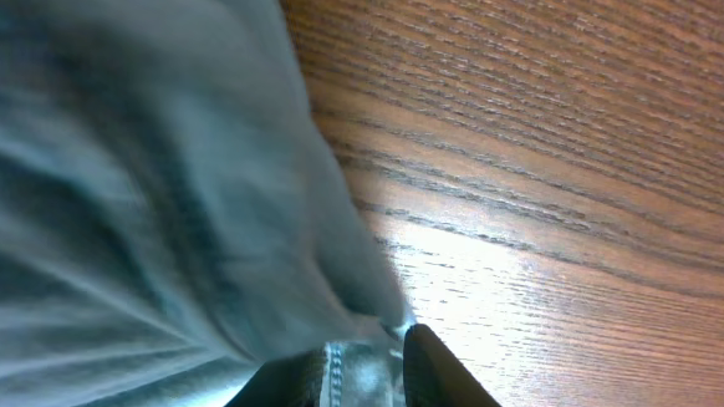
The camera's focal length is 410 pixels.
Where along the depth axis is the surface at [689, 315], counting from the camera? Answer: About 142 millimetres from the camera.
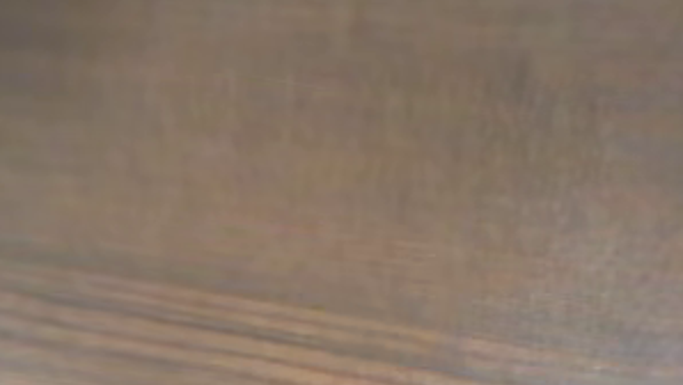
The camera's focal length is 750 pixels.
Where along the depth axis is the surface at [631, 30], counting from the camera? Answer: About 373 millimetres from the camera.
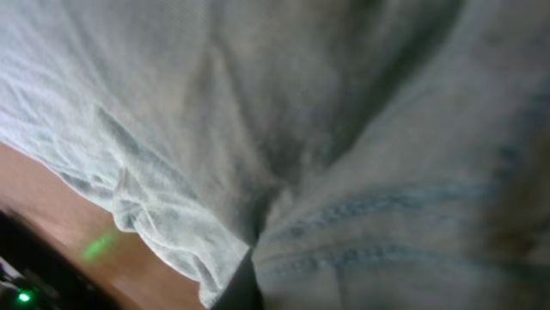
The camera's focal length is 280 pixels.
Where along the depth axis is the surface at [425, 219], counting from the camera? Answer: About 71 millimetres from the camera.
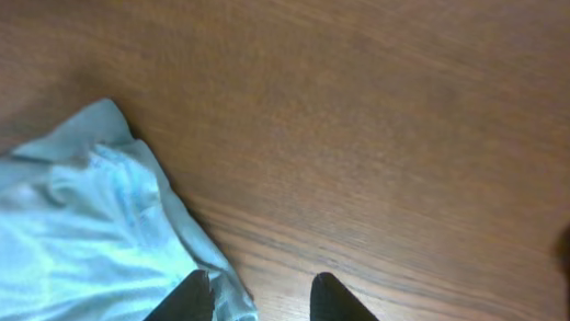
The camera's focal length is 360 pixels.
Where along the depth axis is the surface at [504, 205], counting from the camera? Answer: About 290 millimetres from the camera.
